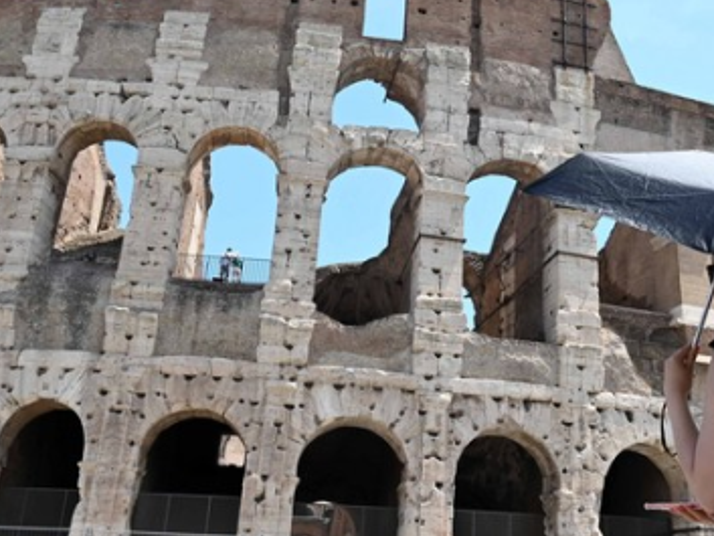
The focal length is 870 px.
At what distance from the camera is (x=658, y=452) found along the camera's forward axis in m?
15.0

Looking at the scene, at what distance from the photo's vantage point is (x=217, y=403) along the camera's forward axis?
46.7 ft

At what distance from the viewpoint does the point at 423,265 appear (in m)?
15.2

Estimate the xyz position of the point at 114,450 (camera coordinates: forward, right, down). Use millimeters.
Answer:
(13888, -3791, 2848)

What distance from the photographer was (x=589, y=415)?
14734 millimetres

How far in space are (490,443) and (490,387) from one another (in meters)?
3.57

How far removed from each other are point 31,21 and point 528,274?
11046 millimetres

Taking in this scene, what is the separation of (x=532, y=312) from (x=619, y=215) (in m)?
14.8

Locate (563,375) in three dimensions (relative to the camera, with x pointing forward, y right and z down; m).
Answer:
(14.89, 3.56, 1.84)

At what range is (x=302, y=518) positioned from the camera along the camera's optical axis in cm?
1646

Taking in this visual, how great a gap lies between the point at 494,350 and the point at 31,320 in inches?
308

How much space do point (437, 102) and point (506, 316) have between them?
5.22m

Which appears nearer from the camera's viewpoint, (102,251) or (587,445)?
(587,445)

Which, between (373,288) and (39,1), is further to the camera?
(373,288)

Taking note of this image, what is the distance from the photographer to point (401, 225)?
67.5 ft

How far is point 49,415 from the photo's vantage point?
55.8ft

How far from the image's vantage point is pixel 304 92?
639 inches

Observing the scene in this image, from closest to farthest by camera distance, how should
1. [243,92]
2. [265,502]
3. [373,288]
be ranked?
1. [265,502]
2. [243,92]
3. [373,288]

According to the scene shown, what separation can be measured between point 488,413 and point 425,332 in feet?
5.58

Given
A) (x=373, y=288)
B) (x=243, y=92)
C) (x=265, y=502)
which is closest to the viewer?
(x=265, y=502)

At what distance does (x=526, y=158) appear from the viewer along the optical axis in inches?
640

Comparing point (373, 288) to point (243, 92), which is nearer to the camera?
point (243, 92)

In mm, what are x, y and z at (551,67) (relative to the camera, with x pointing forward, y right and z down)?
(17311, 3926, -4039)
